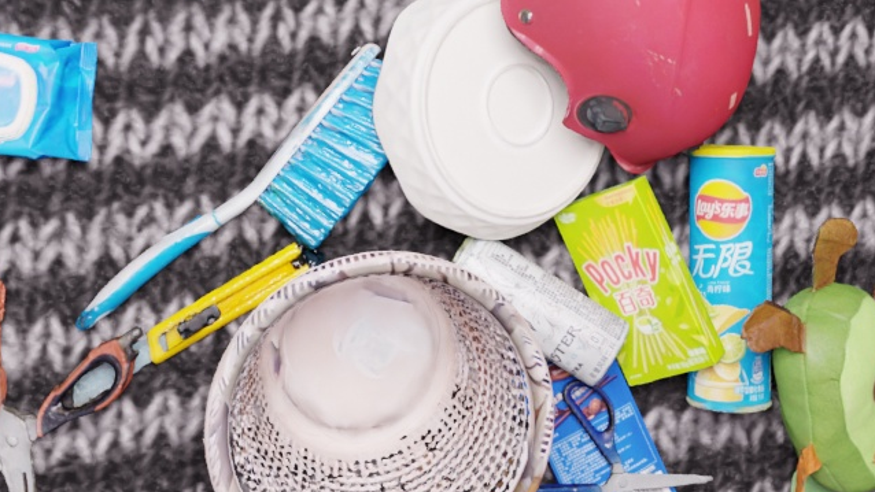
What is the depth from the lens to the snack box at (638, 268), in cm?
100.0
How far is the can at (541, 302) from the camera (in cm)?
98.4
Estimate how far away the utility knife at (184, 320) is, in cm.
96.5
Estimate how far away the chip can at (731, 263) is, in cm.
102.5
